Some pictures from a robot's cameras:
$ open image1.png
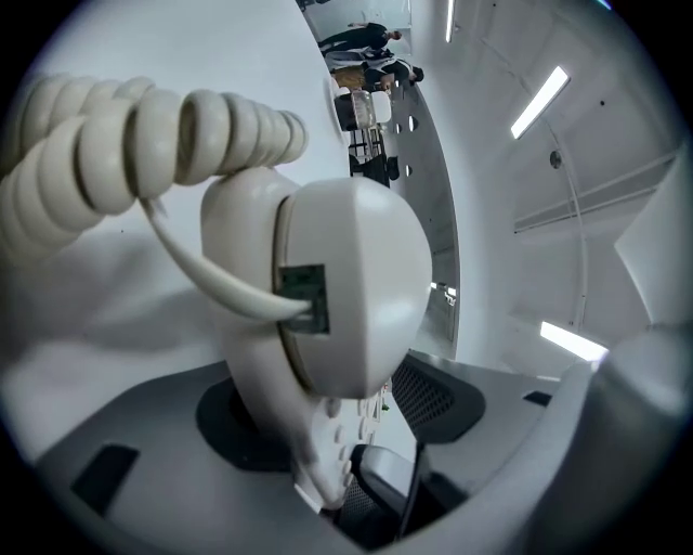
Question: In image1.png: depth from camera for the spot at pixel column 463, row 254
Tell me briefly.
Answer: It's roughly 243cm from the lens.

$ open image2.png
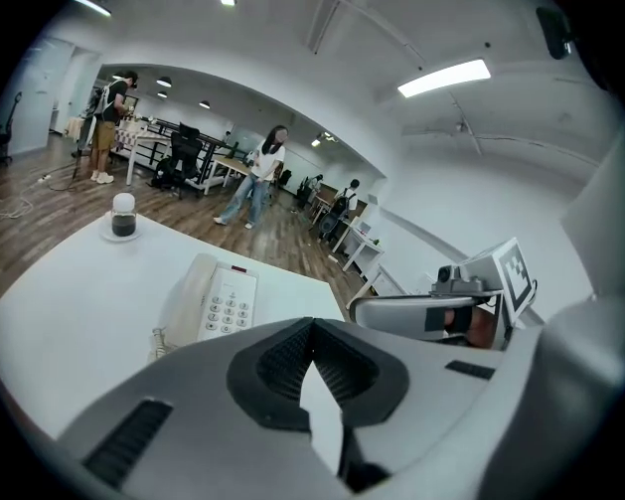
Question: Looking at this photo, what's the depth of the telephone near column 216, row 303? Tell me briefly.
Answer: Around 26cm.

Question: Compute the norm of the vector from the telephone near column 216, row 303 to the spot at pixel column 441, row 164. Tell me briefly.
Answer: Roughly 336cm.

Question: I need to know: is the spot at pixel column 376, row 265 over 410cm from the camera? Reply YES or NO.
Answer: NO

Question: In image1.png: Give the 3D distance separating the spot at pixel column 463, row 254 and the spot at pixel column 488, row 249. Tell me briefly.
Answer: I'd say 50cm.

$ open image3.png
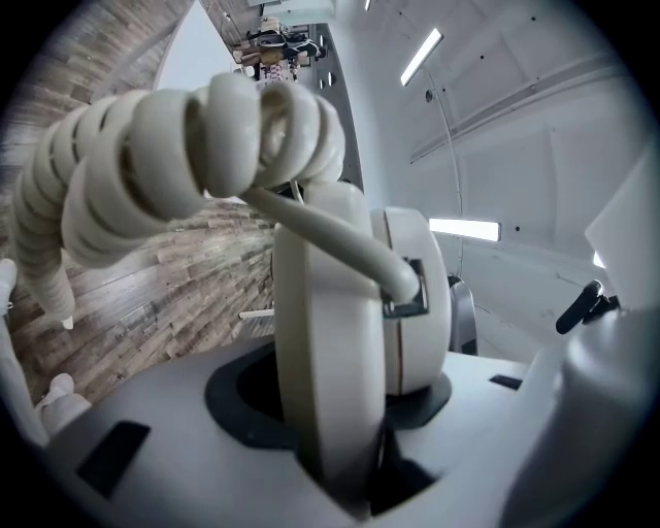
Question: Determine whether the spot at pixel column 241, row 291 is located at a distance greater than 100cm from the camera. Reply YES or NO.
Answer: YES

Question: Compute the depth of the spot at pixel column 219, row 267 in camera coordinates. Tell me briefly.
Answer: 139cm from the camera.

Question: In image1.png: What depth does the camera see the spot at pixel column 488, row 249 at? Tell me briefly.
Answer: 231cm or so.

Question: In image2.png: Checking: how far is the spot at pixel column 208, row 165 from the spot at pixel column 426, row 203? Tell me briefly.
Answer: About 397cm, straight-line.

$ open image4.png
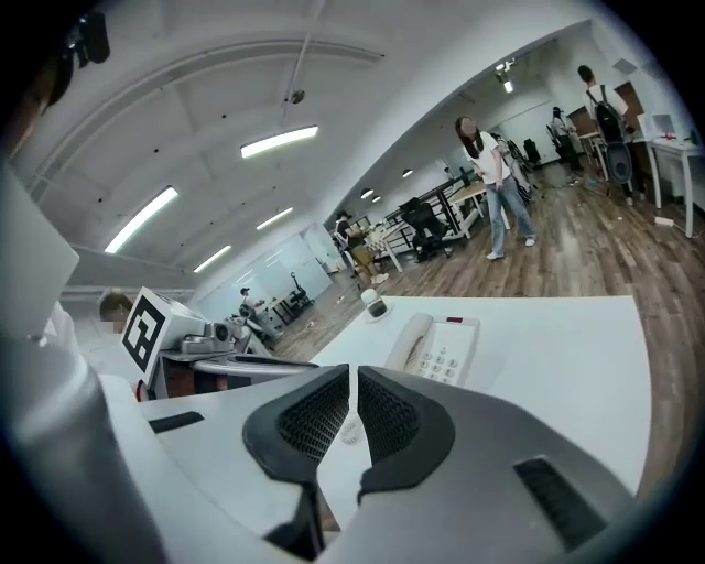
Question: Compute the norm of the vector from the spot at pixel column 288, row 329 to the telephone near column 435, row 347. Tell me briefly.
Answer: roughly 452cm

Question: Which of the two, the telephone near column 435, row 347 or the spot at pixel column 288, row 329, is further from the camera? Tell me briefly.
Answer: Probably the spot at pixel column 288, row 329.

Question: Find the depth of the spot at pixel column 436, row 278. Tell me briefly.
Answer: Estimated at 210cm.

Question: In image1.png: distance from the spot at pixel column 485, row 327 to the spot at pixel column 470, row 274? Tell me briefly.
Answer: approx 104cm

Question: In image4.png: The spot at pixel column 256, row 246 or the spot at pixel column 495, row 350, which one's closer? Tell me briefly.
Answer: the spot at pixel column 495, row 350

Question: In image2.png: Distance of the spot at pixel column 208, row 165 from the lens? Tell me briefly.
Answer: I'd say 227cm.

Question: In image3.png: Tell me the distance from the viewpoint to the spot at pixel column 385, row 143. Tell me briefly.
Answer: It's 283cm away.

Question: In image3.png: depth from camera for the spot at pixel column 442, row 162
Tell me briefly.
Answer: It's roughly 207cm from the lens.

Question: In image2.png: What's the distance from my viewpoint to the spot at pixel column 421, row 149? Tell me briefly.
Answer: I'd estimate 232cm.

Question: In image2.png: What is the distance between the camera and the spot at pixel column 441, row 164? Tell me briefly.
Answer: Somewhere near 191cm.

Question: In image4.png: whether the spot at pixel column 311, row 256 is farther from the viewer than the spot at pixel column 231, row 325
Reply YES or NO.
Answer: YES

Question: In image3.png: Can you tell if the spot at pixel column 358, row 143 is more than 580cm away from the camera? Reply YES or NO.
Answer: NO

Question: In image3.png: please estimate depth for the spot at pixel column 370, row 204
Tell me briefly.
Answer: Roughly 318cm from the viewpoint.

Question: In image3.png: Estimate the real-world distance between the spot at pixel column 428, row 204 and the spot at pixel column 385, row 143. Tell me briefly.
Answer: It's about 163cm.

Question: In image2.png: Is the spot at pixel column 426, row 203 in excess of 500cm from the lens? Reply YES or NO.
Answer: NO

